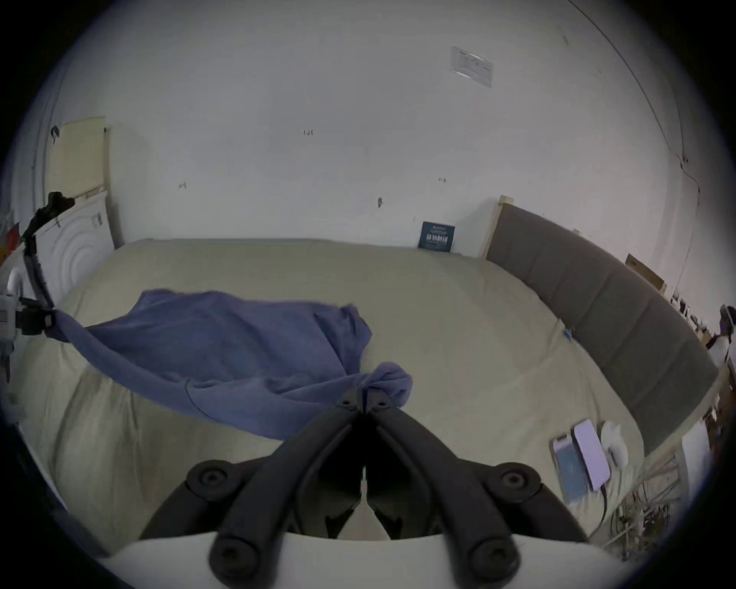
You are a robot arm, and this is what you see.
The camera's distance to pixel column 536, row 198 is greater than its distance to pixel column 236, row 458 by 28.1 inches.
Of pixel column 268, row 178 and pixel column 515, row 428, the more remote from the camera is pixel column 268, row 178.
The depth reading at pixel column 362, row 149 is 30.6 inches.
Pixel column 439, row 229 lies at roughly 39.6 inches from the camera.
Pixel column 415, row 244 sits 41.1 inches from the camera.
